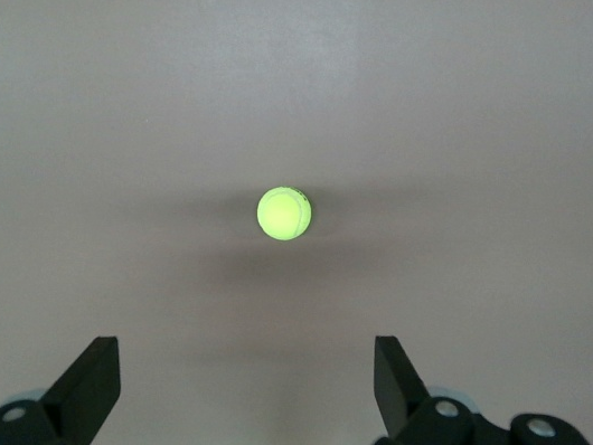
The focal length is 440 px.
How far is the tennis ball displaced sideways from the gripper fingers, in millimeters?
Should be 20 millimeters right.
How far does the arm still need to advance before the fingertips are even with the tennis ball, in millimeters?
Close to 323 millimeters.
